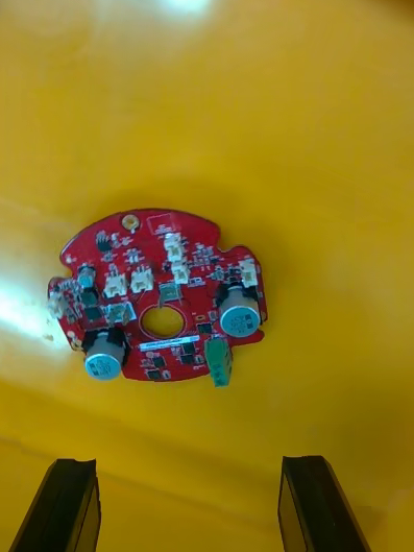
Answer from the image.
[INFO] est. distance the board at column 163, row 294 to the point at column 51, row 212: 0.058 metres
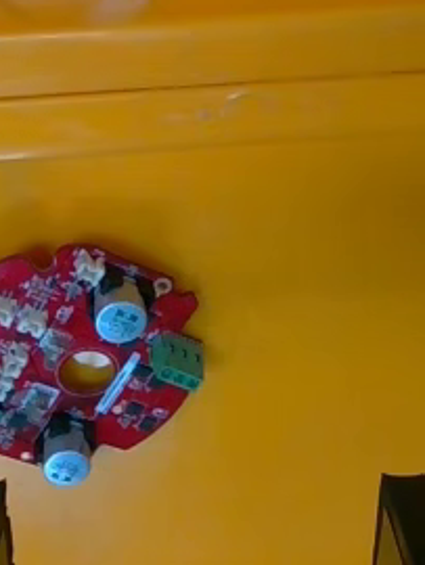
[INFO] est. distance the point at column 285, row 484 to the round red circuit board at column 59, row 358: 0.104 metres
